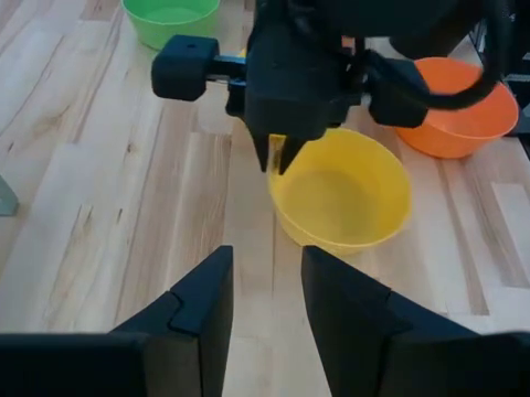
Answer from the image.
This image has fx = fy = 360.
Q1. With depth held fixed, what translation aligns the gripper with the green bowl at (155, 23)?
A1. left 10.6 cm / up 10.9 cm

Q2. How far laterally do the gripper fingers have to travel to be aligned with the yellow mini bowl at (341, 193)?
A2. right 8.8 cm

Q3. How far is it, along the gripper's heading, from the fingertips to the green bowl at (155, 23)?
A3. 35.7 cm

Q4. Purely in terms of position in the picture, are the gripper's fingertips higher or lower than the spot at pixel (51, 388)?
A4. higher

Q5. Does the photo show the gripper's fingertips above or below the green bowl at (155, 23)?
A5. below

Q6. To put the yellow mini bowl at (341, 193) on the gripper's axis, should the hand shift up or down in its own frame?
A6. down

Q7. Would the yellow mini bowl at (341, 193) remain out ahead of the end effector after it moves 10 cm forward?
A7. yes

